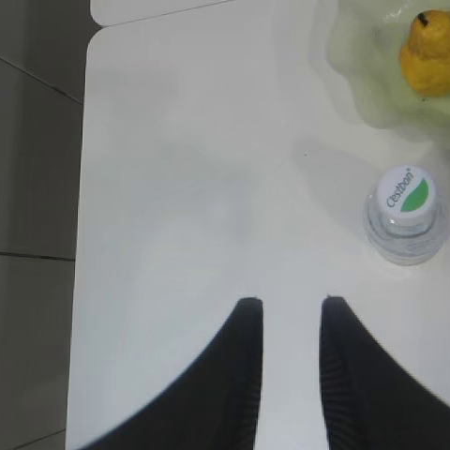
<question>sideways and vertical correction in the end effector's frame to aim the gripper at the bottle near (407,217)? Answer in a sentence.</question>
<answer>It's 0.066 m right and 0.022 m down.</answer>
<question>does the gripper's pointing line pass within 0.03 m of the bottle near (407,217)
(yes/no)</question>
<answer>No.</answer>
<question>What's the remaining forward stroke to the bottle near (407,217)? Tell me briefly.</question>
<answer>Around 0.134 m forward.</answer>
